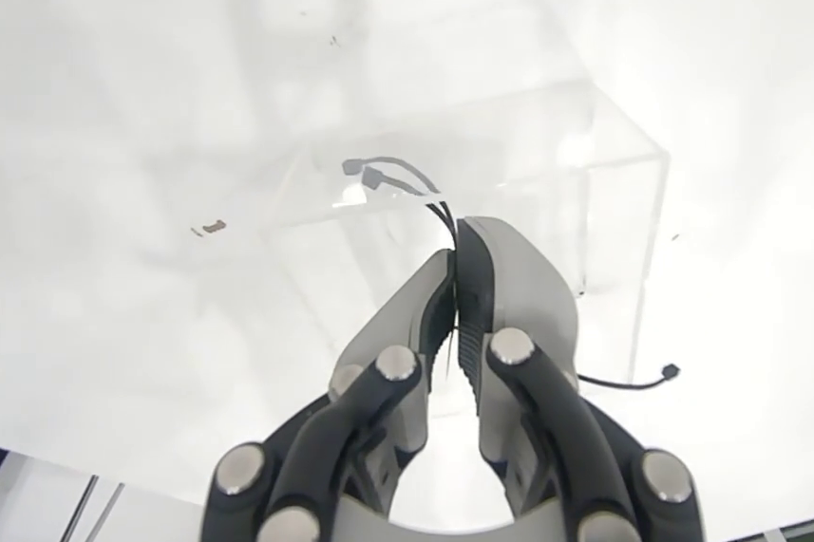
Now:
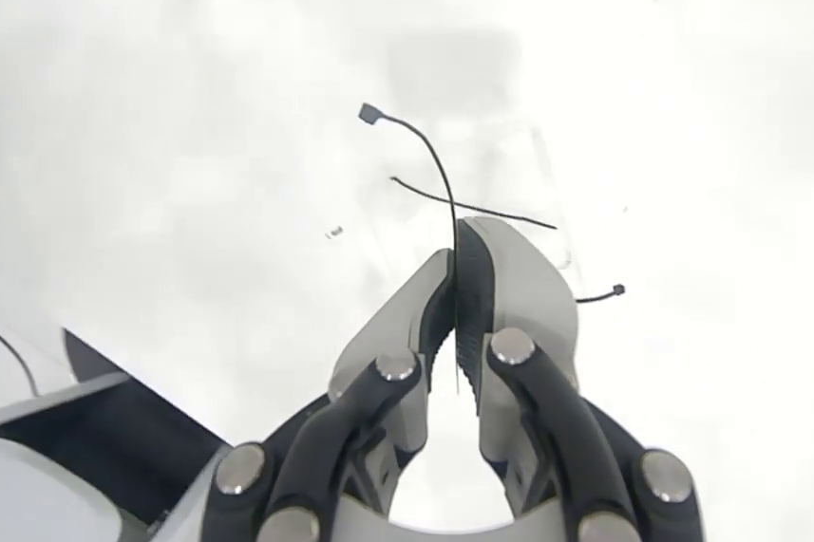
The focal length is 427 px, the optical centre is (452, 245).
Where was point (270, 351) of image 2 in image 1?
[110, 377]
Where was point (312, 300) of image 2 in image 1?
[183, 318]
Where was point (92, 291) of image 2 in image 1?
out of view
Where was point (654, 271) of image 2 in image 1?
[674, 305]
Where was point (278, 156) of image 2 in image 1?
[77, 82]
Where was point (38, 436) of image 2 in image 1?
out of view
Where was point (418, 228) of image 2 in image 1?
[370, 235]
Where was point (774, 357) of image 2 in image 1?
[748, 380]
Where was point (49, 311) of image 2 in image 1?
out of view
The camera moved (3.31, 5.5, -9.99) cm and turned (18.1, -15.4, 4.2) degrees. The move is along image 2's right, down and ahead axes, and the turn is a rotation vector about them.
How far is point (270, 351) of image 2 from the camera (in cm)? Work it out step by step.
In image 1: (110, 377)
Lens distortion: small
Corrected for the turn = (110, 377) rotated by (-18.1, 15.4, -4.2) degrees = (247, 531)
Shift in y = 531 - 351 = 180 px
Pixels from centre = 531 - 245 = 286 px
Depth = (focal length * move down - pixels from centre * move ahead) / shift = (427 * 5.5 - 286 * (-9.99)) / 180 = (2348.5 - (-2857.14)) / 180 = 5205.64 / 180 = 28.9 cm
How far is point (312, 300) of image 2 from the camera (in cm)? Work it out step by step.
In image 1: (183, 318)
Lens distortion: small
Corrected for the turn = (183, 318) rotated by (-18.1, 15.4, -4.2) degrees = (314, 467)
Shift in y = 467 - 300 = 167 px
Pixels from centre = 467 - 245 = 222 px
Depth = (focal length * move down - pixels from centre * move ahead) / shift = (427 * 5.5 - 222 * (-9.99)) / 167 = (2348.5 - (-2217.78)) / 167 = 4566.28 / 167 = 27.3 cm
